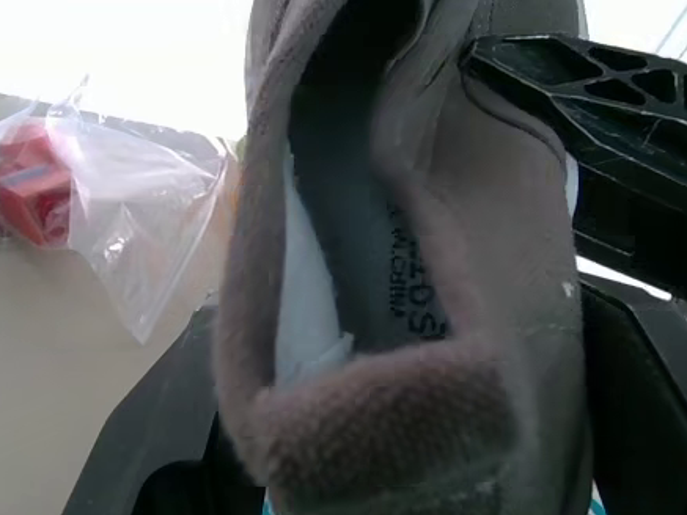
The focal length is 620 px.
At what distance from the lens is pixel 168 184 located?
41.1 cm

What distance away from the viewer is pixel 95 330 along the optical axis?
0.355 m

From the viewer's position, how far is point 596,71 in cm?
11.1

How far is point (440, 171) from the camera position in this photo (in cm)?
9.1

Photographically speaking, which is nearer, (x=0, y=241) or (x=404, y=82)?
(x=404, y=82)

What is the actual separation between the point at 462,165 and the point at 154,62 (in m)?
0.670

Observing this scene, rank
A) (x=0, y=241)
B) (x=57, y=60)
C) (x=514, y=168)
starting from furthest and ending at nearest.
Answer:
(x=57, y=60) → (x=0, y=241) → (x=514, y=168)

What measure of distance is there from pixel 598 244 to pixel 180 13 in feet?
2.135

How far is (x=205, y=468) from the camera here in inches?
2.46

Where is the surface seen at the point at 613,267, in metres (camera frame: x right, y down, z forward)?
(0.056, 0.002, 0.126)

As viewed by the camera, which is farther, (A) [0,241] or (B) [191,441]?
(A) [0,241]

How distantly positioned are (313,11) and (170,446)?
2.00 inches

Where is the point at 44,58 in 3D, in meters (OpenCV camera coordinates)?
(-0.296, -0.198, 0.624)

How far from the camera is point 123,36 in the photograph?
2.146ft

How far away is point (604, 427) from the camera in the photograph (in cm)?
7.8

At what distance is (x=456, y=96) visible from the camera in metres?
0.100

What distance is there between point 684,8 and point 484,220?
1.287m

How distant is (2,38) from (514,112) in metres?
0.633

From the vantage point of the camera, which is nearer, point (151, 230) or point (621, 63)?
point (621, 63)

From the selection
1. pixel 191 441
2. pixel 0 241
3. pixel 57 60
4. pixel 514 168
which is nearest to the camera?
pixel 191 441

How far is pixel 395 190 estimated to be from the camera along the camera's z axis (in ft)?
0.279

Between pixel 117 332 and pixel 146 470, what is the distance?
32.0 centimetres

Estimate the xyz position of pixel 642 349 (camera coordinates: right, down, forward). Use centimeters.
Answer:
(3.5, 1.1, 7.1)
